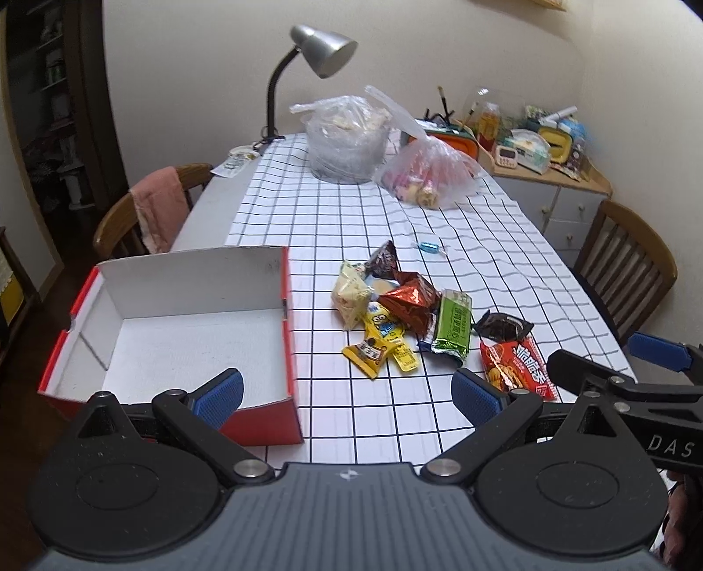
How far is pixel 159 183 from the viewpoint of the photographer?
2.432 ft

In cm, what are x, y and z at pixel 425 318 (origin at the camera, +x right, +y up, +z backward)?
(10.1, -3.3, -42.4)

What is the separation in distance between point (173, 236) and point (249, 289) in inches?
21.72

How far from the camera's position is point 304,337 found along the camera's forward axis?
435 mm

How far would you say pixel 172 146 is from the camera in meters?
0.998

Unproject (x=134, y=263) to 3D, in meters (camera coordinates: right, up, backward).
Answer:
(-0.286, 0.039, -0.373)

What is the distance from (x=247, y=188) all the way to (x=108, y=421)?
2.490 feet

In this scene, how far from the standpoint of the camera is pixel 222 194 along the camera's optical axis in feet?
2.378

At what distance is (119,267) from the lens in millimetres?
371

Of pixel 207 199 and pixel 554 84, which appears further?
pixel 554 84

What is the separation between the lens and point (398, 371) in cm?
40.1

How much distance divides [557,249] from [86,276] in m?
2.496

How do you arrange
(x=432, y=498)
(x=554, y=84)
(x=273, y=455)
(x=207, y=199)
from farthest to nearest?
(x=554, y=84), (x=207, y=199), (x=273, y=455), (x=432, y=498)

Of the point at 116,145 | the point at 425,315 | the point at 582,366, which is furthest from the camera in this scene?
the point at 116,145

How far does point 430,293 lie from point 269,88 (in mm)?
768

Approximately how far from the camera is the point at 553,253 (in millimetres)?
613

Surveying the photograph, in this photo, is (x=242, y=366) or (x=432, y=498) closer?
(x=432, y=498)

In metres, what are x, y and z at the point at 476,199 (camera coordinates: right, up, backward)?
(0.324, 0.235, -0.761)

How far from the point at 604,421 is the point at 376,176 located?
76.5 cm

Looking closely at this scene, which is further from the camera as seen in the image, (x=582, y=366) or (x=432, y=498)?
(x=582, y=366)

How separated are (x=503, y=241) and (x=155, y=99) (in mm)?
1179

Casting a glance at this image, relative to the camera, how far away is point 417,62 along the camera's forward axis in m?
0.901

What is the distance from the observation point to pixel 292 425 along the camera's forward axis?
0.942 ft
